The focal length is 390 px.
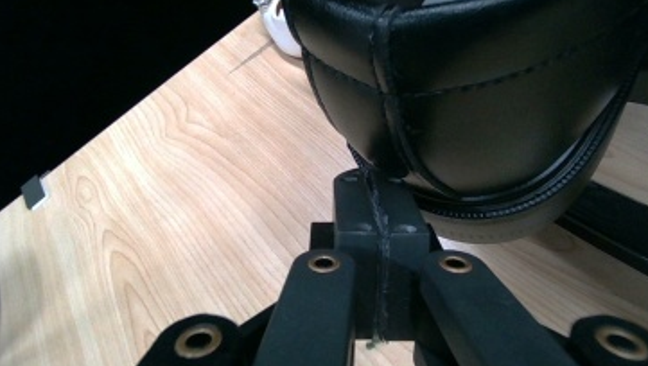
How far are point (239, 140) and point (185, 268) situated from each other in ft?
0.392

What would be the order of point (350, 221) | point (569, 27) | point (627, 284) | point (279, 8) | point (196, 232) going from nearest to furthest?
1. point (569, 27)
2. point (350, 221)
3. point (627, 284)
4. point (196, 232)
5. point (279, 8)

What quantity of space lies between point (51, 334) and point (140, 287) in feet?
0.262

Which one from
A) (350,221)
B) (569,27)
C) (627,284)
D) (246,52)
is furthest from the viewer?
(246,52)

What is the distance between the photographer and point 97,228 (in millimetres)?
349

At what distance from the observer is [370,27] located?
0.068 m

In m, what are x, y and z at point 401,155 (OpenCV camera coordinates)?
(0.018, -0.006, 0.088)

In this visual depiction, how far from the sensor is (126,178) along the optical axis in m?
0.375

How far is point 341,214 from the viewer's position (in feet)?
0.295

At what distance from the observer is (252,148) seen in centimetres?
33.6

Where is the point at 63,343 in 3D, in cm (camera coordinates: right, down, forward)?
(-19.1, 11.8, 28.9)

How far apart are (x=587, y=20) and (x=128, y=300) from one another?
1.037 feet

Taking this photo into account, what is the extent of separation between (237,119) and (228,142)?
28mm

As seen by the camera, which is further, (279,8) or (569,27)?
(279,8)

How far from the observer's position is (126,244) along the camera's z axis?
1.064ft

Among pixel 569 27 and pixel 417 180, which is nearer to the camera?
pixel 569 27

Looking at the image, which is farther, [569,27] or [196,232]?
[196,232]

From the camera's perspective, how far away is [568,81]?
0.240 feet

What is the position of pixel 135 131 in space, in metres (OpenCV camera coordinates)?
(-0.199, -0.054, 0.415)

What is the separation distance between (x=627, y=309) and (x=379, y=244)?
0.171 m

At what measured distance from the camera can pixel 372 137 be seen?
0.091 m

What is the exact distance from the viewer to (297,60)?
15.20 inches

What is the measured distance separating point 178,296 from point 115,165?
0.185 metres
